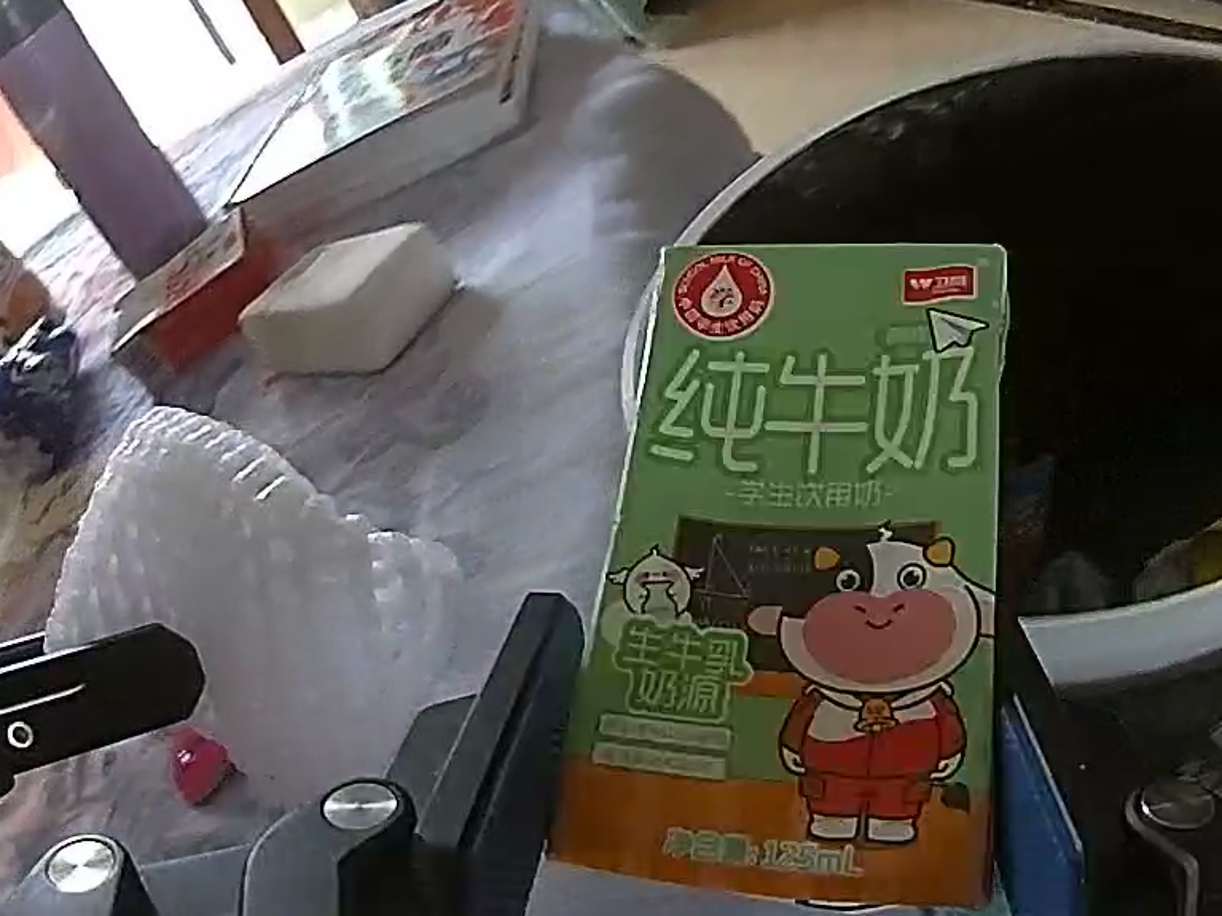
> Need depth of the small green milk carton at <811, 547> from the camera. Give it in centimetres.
That's 10.9 cm.
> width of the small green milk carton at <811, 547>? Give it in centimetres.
It's about 4.5 cm across.
